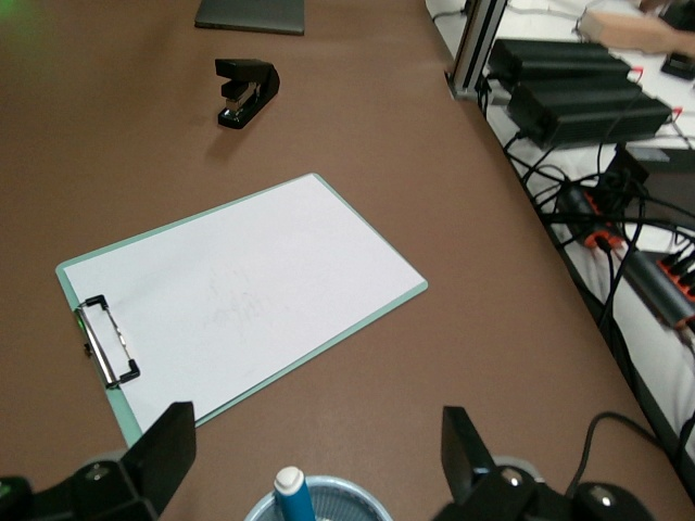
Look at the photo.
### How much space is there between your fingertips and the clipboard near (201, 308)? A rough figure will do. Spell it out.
Twenty-seven centimetres

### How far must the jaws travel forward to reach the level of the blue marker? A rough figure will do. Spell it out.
Three centimetres

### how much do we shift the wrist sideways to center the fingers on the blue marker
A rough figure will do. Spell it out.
Two centimetres left

